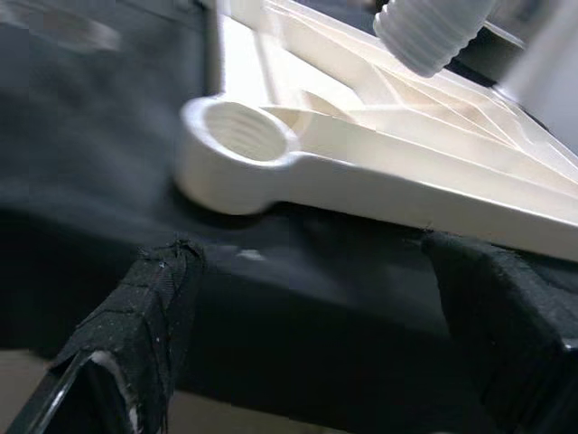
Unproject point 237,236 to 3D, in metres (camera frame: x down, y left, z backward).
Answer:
(0.009, 0.025, -0.169)

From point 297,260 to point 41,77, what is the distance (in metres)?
0.181

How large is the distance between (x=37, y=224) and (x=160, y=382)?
0.103 meters

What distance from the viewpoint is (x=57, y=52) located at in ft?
0.766

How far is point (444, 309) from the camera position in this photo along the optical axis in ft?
0.304

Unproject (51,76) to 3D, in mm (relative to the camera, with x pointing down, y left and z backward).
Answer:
(-83, 140, -212)

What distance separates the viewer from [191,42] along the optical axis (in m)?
0.333

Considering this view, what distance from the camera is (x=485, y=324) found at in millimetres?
74

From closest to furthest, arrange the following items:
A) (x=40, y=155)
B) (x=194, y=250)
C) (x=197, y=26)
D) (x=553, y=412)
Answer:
(x=553, y=412), (x=194, y=250), (x=40, y=155), (x=197, y=26)

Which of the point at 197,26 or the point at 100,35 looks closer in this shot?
the point at 100,35

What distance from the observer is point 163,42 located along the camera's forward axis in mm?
311

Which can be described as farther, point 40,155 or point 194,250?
point 40,155

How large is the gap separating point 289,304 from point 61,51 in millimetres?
222

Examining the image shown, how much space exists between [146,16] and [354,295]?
323 mm

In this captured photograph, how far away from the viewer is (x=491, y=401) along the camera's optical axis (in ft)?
0.236

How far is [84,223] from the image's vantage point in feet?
0.473

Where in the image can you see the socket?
(239, 127)

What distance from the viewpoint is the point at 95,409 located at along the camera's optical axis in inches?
2.31
